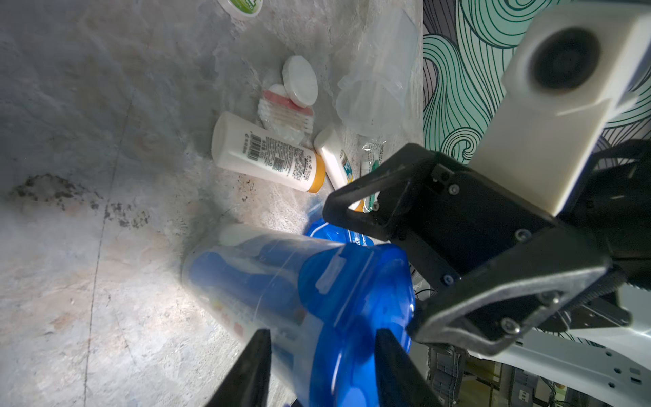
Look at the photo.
Input: Say whether the gold-capped white bottle near <263, 155> is less than 20 centimeters from the pincer tips.
A: Yes
B: No
Output: A
